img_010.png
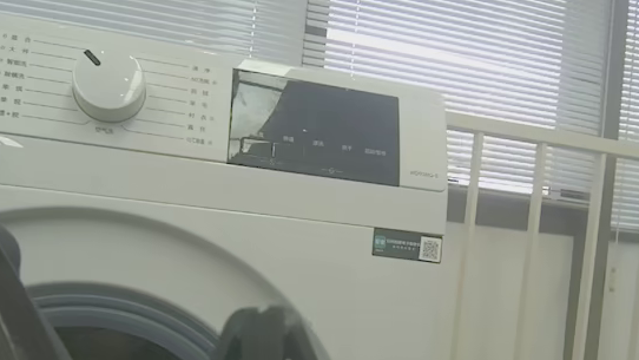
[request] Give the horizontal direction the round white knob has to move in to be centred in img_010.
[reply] Right
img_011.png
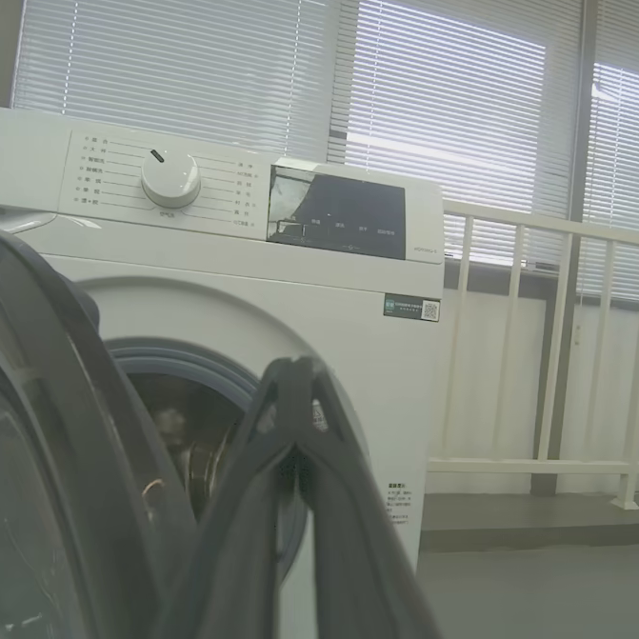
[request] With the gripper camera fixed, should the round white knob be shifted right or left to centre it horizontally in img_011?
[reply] Right
